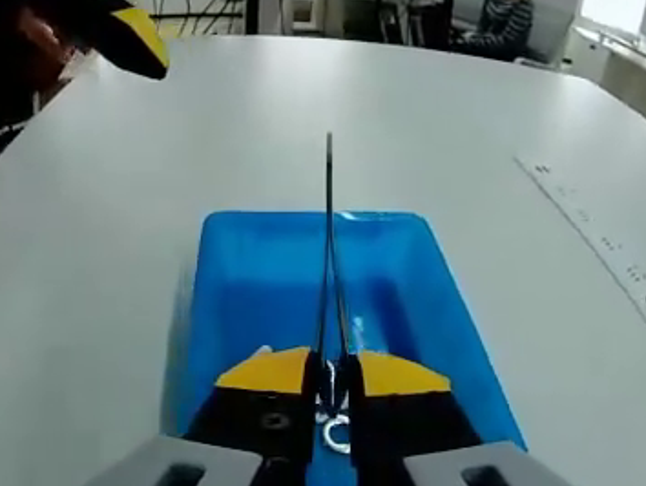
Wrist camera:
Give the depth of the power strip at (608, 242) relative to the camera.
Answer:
about 29.5 centimeters
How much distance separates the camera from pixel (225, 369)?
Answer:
about 18.8 centimeters
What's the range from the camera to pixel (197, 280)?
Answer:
about 17.0 centimeters
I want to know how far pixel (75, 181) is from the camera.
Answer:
about 28.5 centimeters
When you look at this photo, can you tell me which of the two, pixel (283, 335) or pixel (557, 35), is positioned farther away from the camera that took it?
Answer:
pixel (557, 35)
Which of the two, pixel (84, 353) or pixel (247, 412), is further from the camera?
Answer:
pixel (84, 353)
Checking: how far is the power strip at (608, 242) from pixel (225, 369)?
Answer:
about 34.2 centimeters
